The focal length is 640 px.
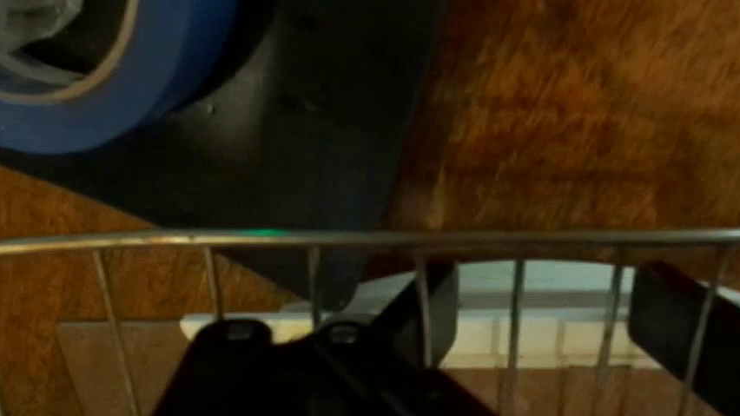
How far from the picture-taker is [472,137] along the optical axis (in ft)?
0.617

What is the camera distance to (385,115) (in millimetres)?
168

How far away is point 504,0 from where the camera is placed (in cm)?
17.5

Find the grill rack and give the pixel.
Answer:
[512,237]

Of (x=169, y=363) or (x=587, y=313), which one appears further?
(x=169, y=363)

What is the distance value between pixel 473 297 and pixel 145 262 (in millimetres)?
116

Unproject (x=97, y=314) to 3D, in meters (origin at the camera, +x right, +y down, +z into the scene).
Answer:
(-0.099, 0.039, 0.240)

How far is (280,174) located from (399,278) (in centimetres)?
4.8

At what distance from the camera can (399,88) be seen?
0.165 meters

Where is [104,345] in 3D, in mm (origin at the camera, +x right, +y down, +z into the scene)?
(-98, 51, 244)

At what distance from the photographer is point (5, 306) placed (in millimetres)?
247

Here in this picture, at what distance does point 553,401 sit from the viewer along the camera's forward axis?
0.208 m

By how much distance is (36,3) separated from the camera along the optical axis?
17.2cm

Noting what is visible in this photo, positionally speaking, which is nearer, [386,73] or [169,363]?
[386,73]

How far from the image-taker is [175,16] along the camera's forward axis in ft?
0.508

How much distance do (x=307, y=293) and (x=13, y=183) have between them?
11.3 centimetres

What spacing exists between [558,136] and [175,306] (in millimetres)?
145

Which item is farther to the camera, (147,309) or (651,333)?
(147,309)
